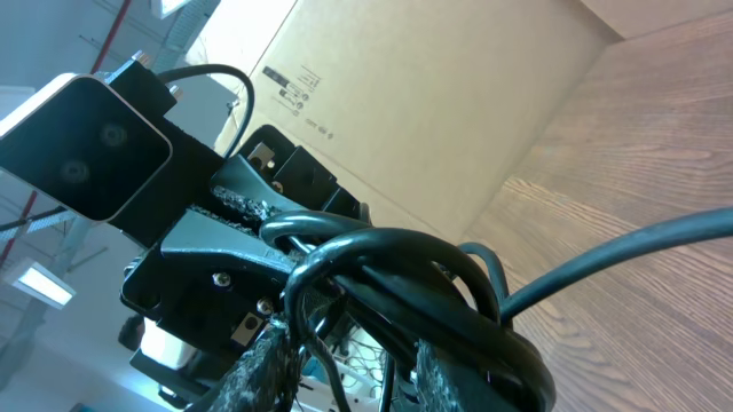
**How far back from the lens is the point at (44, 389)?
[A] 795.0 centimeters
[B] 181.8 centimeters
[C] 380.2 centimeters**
C

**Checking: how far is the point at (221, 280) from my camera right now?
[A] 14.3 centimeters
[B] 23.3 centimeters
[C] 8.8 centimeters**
A

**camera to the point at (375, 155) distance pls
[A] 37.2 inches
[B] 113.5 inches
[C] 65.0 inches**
A

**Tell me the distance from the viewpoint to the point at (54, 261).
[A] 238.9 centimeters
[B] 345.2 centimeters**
B

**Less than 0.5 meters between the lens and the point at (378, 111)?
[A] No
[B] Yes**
A

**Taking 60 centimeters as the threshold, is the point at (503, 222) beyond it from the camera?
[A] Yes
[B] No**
A

